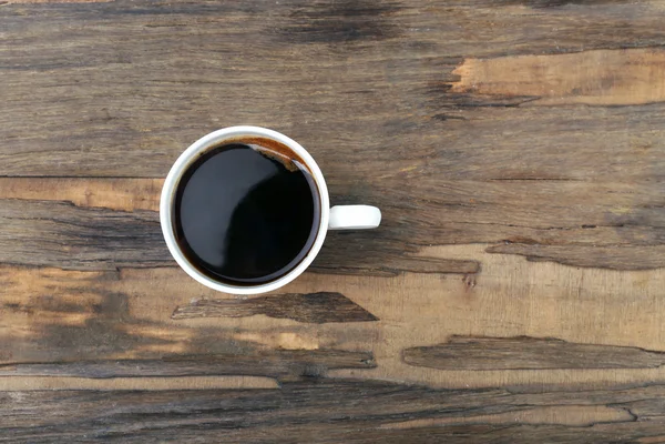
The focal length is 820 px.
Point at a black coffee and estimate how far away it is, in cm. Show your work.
Location: (246, 212)
Opposite edges: (192, 263), (300, 161)
Size in the image = √((300 − 192)² + (263 − 161)²) = 149 px
Physical size ≈ 7.8 cm
Distance from the camera = focal length × physical size ÷ size in the image = 820 × 7.8 ÷ 149 = 42.9 cm
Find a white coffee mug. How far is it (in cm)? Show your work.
Location: (326, 215)
Opposite edges: (162, 195), (379, 222)
Size in the image = √((379 − 162)² + (222 − 195)²) = 219 px
Physical size ≈ 11.0 cm
Distance from the camera = focal length × physical size ÷ size in the image = 820 × 11.0 ÷ 219 = 41.2 cm
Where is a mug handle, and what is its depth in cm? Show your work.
Location: (354, 218)
Opposite edges: (329, 220), (380, 217)
Size in the image = √((380 − 329)² + (220 − 217)²) = 51 px
Physical size ≈ 2.6 cm
Distance from the camera = focal length × physical size ÷ size in the image = 820 × 2.6 ÷ 51 = 41.8 cm
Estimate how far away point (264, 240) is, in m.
0.43
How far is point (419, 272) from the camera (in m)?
0.46
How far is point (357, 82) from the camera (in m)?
0.46
